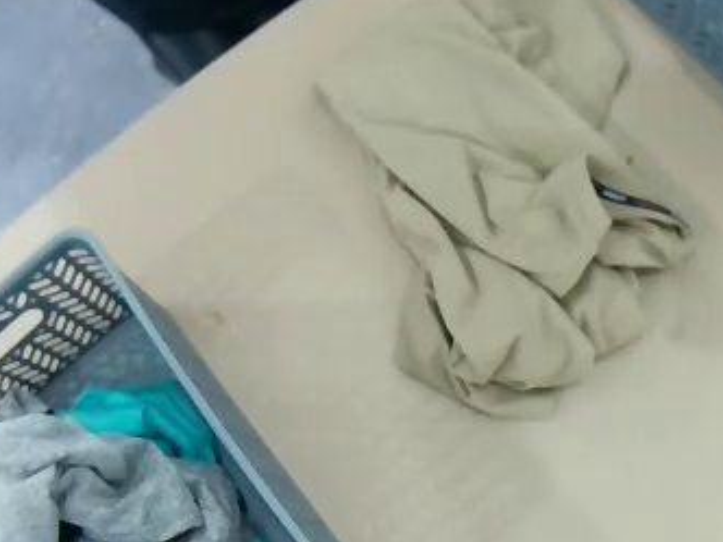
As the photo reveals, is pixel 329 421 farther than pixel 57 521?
Yes

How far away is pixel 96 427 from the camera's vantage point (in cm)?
50.2

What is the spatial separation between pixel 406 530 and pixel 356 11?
39.9cm

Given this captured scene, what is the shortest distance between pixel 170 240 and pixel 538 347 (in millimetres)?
279

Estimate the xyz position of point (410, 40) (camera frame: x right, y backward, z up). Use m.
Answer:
(0.036, -0.586, 0.176)

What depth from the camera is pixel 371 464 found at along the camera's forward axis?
51.9 centimetres

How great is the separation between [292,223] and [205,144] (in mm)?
98

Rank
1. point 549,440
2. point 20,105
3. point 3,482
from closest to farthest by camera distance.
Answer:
point 3,482 → point 549,440 → point 20,105

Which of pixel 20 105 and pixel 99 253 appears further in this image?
pixel 20 105

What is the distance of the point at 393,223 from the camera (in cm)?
54.7

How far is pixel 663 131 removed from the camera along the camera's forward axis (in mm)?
561

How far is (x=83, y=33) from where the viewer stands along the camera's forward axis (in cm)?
161.1

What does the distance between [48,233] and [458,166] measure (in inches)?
12.74

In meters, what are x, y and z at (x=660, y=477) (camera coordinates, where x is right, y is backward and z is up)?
(0.200, -0.492, -0.138)

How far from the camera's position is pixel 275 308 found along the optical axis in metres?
0.557

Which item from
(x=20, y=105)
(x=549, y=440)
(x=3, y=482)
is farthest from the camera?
(x=20, y=105)

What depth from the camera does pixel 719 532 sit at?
47.6cm

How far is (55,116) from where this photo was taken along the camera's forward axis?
5.111 feet

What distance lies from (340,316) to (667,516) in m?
0.263

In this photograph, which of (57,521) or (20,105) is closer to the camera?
(57,521)

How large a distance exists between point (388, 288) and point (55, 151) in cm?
120.1

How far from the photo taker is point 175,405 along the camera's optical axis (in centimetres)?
51.9

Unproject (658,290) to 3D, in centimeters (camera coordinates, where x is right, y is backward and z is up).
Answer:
(20.8, -52.8, -1.2)
